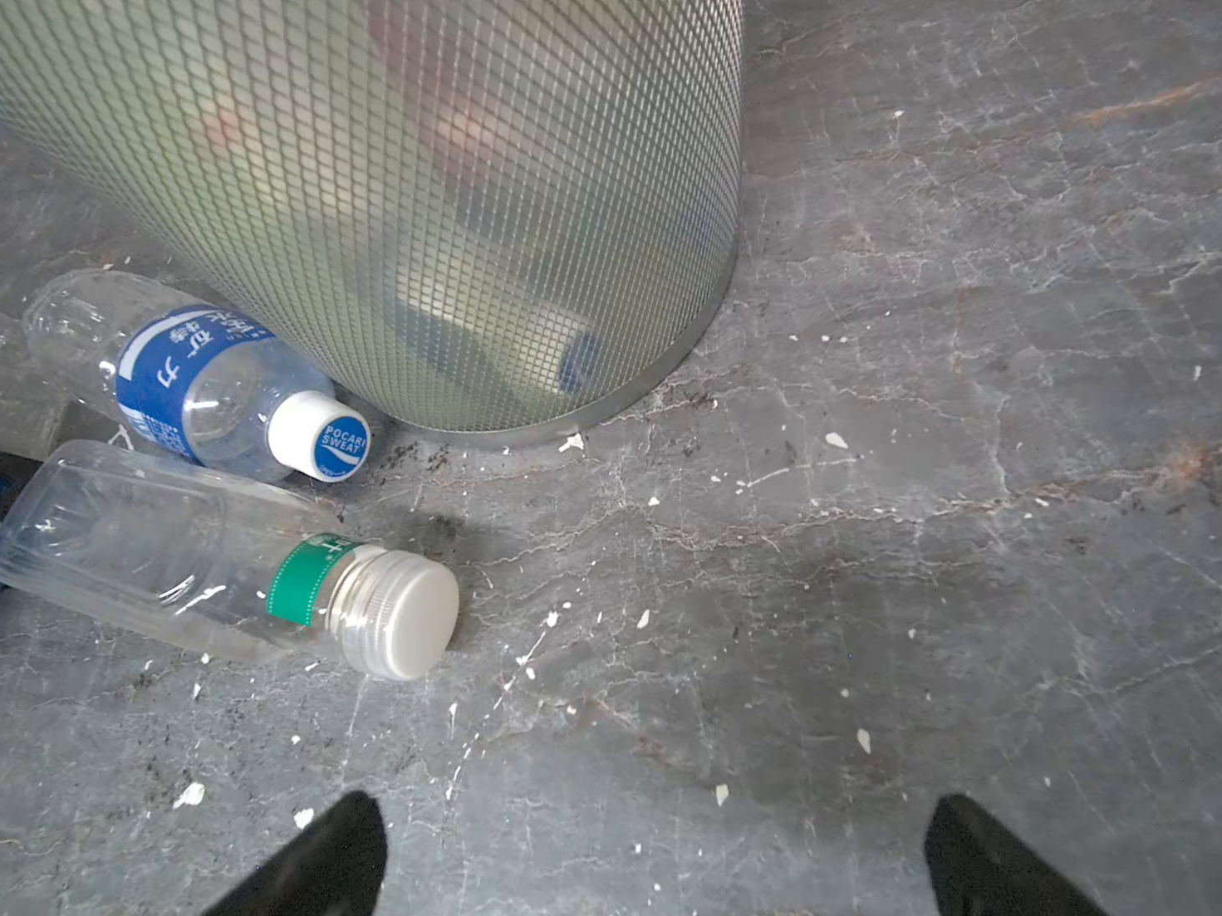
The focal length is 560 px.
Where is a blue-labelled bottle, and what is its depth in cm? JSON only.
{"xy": [198, 380], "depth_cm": 21.3}
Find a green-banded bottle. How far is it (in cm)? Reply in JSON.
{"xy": [181, 553], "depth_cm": 19.3}
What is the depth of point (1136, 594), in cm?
18.7
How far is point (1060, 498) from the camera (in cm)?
20.3
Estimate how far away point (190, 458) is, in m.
0.219
